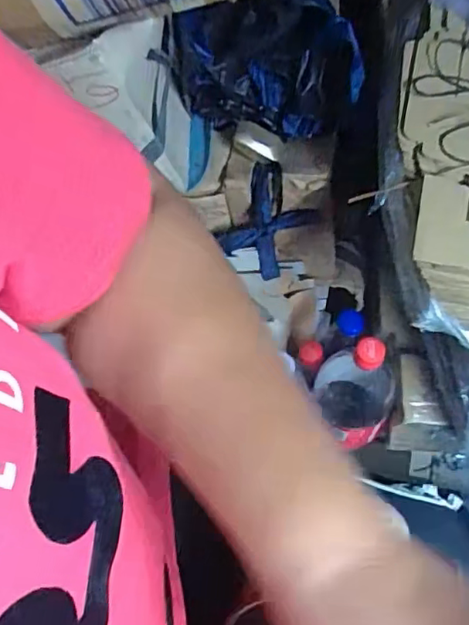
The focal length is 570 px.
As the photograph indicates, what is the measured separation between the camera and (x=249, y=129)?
1.936 ft

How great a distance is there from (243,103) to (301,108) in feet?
0.196

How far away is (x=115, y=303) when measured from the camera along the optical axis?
0.824 ft

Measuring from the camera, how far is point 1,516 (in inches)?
6.26

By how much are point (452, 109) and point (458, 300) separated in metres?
0.168

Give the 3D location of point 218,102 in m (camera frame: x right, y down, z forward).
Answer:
(-0.012, -0.208, 0.610)

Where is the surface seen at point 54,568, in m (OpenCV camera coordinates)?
(-0.053, 0.078, 0.168)

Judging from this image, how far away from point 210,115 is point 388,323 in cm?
30.2

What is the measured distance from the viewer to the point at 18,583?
159mm

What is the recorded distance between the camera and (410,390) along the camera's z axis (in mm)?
627

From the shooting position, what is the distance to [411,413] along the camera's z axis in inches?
24.38

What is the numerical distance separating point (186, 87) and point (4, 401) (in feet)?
1.629

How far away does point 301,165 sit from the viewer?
597 mm

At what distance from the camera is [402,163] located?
0.473 metres

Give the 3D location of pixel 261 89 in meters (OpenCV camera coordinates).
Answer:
(0.031, -0.214, 0.585)

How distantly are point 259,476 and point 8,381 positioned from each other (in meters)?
0.091

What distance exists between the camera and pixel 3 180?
0.672ft
